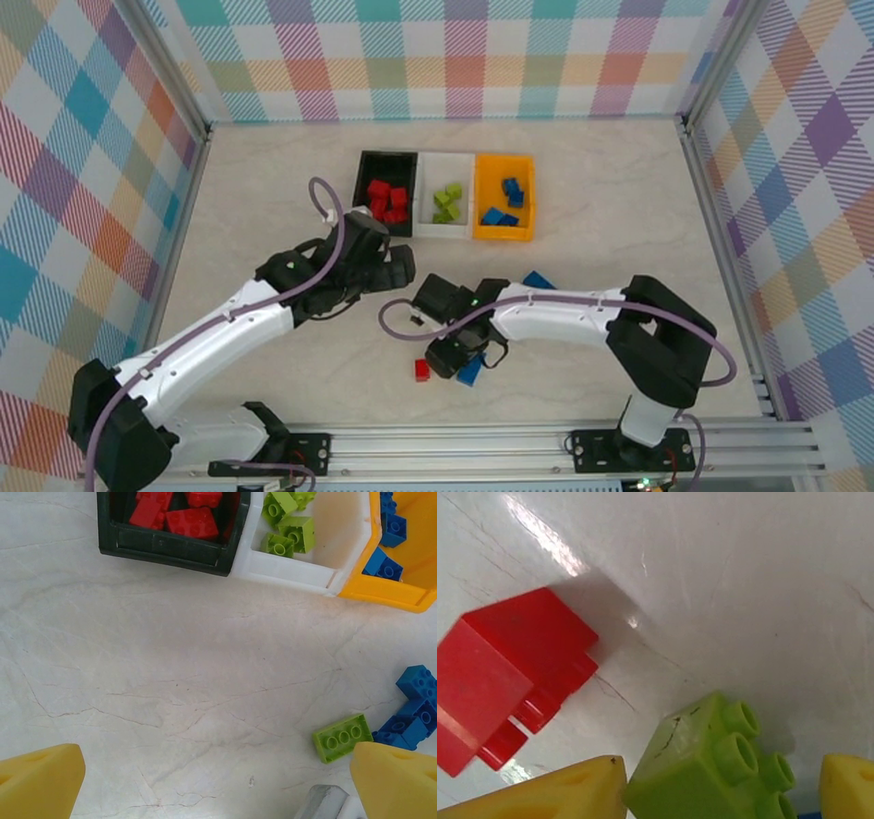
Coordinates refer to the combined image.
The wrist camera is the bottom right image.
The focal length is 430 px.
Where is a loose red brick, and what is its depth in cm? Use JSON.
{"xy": [492, 675], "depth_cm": 8.1}
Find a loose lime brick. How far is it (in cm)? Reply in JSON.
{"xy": [709, 790], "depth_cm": 7.8}
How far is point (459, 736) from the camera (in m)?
0.085
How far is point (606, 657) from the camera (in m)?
0.111
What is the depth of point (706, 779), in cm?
7.7
